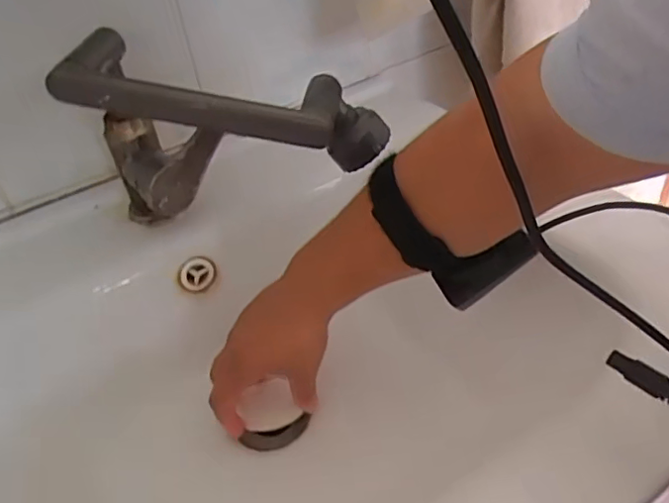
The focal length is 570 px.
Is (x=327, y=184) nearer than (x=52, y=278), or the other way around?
(x=52, y=278)

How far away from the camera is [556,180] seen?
31.5 cm

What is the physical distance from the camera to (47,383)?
46.7 centimetres

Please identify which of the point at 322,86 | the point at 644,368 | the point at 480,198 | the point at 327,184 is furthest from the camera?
the point at 327,184

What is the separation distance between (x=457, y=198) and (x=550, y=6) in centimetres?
31.1

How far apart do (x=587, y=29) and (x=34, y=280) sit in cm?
43.8

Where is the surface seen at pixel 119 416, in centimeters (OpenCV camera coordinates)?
(-17.9, 13.7, 47.8)

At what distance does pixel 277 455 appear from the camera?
466mm

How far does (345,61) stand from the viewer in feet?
2.032

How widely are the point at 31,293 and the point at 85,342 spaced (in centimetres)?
5.9

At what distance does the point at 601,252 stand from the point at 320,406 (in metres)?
0.251

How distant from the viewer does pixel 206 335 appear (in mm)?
508

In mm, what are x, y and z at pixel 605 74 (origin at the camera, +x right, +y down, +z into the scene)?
(117, -76, 248)

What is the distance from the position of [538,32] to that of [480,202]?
0.978ft

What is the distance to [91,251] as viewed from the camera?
494 mm

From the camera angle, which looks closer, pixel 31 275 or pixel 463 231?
pixel 463 231

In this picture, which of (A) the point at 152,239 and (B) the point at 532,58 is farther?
(A) the point at 152,239

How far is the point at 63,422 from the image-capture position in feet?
1.532

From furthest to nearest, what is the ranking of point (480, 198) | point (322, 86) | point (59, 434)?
point (59, 434)
point (322, 86)
point (480, 198)

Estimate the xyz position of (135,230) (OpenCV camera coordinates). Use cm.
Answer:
(-17.4, -1.9, 50.2)

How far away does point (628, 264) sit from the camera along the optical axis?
0.420 m

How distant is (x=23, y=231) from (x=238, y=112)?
9.58 inches

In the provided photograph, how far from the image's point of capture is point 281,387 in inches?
18.42
